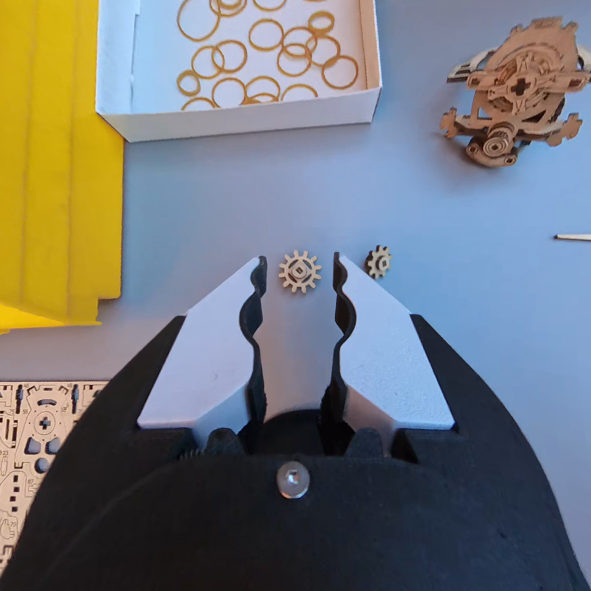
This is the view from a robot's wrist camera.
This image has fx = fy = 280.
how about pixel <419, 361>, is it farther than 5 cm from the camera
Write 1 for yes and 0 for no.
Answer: 1
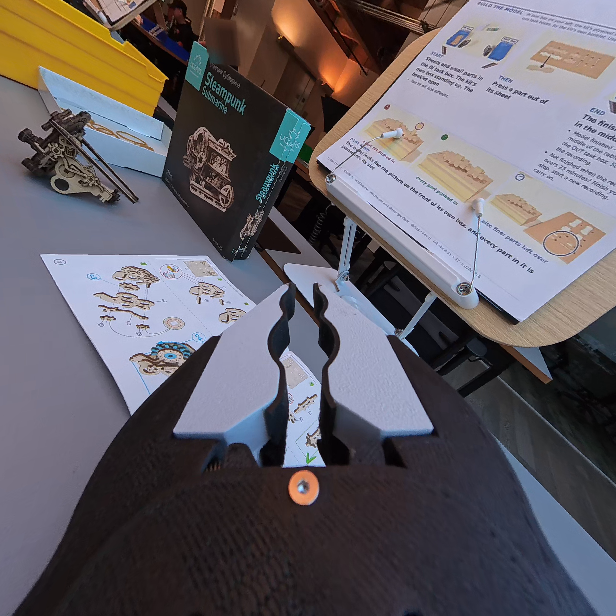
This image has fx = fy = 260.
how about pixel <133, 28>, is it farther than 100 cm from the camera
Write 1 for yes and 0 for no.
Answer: 1
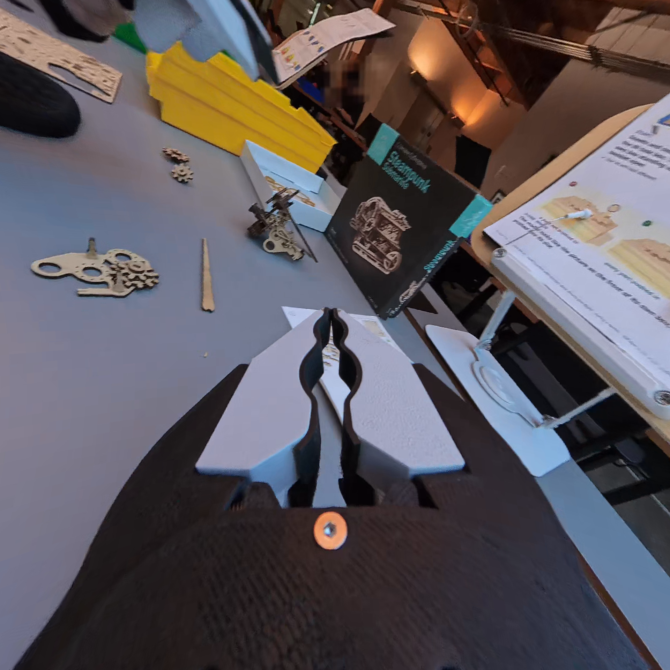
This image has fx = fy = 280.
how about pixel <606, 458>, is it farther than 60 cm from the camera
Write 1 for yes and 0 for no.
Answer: 1
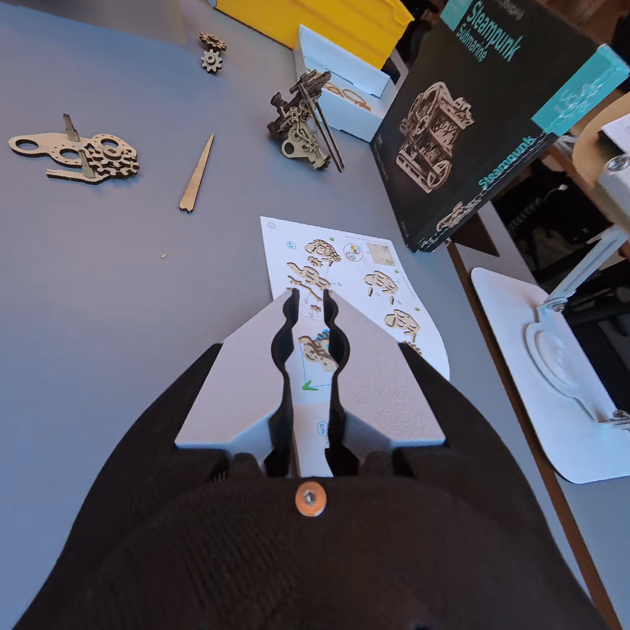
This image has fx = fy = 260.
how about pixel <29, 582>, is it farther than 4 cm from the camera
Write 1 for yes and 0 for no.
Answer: 1
